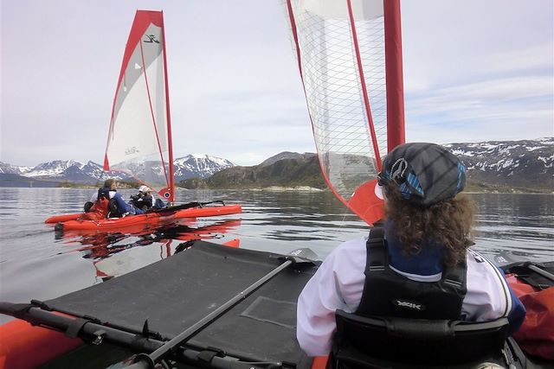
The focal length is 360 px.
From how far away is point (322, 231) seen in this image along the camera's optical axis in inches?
533

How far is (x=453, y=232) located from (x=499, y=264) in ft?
12.6

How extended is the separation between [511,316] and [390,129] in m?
2.02

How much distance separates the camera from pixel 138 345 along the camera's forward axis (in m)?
2.86

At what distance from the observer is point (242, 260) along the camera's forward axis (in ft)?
17.2

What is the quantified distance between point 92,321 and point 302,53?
330 centimetres

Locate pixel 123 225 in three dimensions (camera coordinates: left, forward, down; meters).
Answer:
(5.31, 12.46, 1.44)

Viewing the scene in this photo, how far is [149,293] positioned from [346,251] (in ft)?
9.87

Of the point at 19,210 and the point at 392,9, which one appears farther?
the point at 19,210

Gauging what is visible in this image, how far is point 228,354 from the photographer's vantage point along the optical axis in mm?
2715

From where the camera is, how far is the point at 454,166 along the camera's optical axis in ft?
5.87

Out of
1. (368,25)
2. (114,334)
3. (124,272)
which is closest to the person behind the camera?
(114,334)

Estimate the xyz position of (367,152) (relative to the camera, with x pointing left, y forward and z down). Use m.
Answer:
(-0.95, 3.77, -0.33)

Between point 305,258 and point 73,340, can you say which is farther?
point 305,258

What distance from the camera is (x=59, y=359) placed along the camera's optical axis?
3.49 meters

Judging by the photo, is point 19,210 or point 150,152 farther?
point 19,210

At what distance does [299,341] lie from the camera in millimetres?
2031

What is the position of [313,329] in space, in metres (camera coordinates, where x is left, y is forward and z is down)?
(-0.20, 2.00, 0.81)

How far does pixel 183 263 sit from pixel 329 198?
41021 millimetres

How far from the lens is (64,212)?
2114 cm

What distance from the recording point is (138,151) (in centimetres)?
1666

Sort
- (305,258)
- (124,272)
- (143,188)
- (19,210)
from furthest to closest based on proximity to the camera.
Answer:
1. (19,210)
2. (143,188)
3. (124,272)
4. (305,258)

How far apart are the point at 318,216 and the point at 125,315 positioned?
1671 cm
